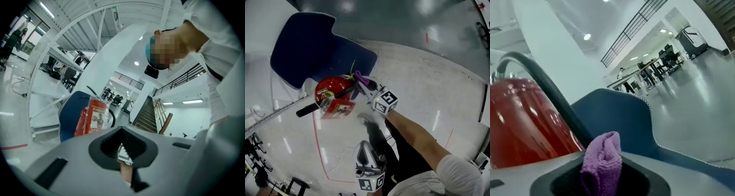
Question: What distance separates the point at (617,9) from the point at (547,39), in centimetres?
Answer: 692

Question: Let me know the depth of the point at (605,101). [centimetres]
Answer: 47

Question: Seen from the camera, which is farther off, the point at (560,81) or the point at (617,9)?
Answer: point at (617,9)

